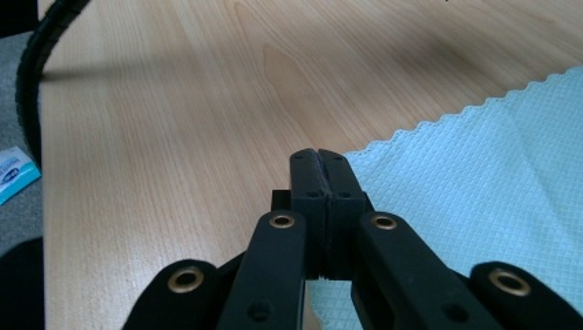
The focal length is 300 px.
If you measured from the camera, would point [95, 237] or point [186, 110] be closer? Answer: point [95, 237]
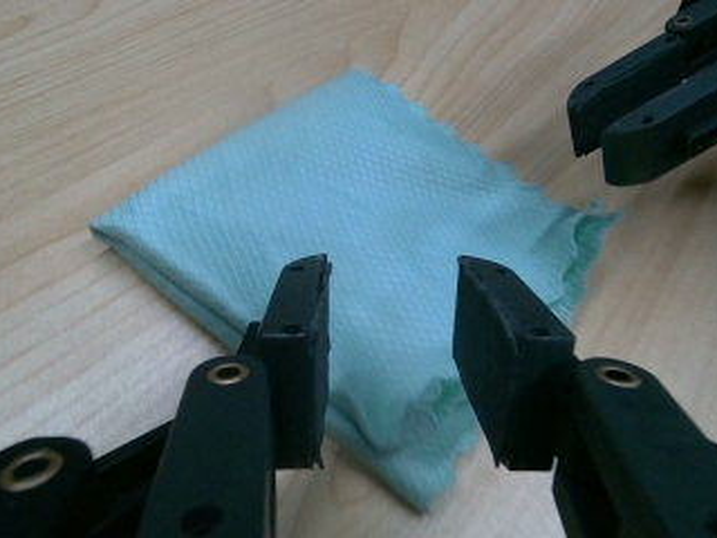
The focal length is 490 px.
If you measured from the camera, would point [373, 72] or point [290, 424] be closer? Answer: point [290, 424]
